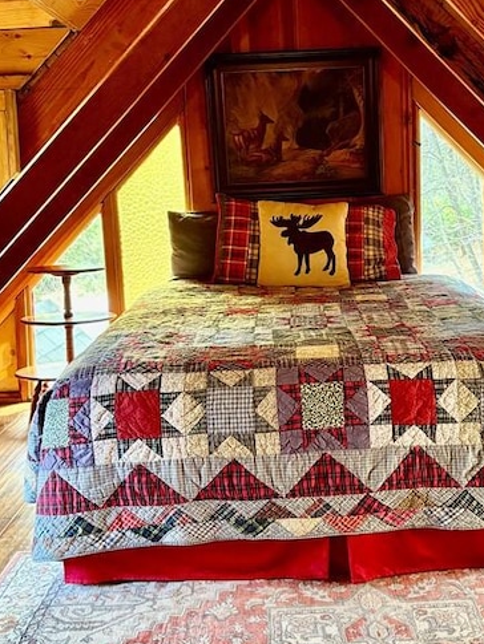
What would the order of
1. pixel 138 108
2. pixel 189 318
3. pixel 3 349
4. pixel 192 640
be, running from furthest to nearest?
pixel 3 349 → pixel 138 108 → pixel 189 318 → pixel 192 640

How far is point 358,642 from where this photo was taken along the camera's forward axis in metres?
2.11

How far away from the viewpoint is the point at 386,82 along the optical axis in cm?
430

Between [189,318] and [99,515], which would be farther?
[189,318]

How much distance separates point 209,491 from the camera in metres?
2.40

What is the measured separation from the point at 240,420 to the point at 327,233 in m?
1.59

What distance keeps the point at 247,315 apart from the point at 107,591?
1045 millimetres

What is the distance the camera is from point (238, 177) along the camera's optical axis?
174 inches

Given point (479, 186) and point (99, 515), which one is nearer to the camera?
point (99, 515)

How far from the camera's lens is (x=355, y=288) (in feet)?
11.7

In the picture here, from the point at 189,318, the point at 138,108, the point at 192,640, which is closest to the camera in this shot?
the point at 192,640

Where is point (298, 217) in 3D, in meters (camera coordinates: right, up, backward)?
(0.26, 0.49, -3.80)

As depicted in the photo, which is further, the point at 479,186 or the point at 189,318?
the point at 479,186

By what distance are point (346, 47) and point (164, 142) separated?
112 centimetres

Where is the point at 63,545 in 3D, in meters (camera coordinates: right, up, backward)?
(-0.50, -0.62, -2.44)

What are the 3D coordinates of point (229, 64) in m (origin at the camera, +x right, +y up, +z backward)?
(-0.07, 1.37, -4.29)

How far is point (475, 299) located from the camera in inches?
124

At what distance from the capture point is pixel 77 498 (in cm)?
242

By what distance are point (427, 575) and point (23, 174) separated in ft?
5.66

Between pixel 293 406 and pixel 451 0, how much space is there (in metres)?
1.32

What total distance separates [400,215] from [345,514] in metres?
2.08

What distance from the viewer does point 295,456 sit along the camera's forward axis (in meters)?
2.37

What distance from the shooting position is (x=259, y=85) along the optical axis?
14.1 feet
